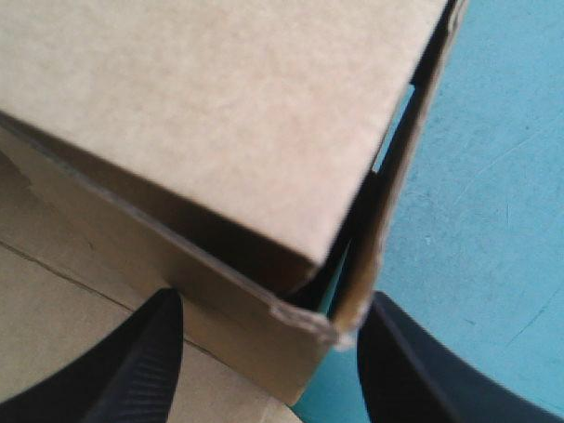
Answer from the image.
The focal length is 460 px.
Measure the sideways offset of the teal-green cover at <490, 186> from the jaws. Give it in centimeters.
12.8 right
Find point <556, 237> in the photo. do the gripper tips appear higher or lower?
lower
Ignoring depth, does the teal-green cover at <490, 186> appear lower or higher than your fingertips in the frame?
higher
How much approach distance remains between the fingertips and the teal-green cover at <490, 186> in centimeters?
15.0
